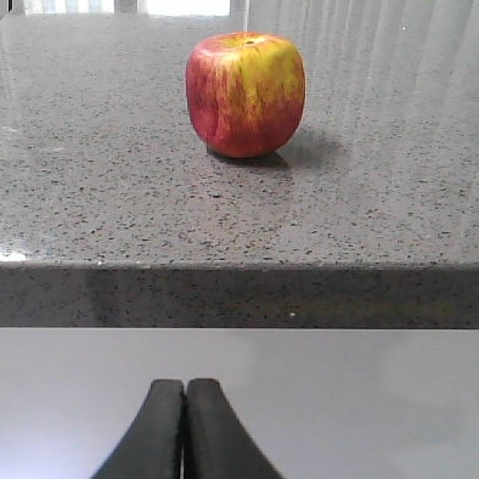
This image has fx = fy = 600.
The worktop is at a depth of 34.8cm.
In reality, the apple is 7.0cm wide.
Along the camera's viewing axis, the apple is 33.8cm out.
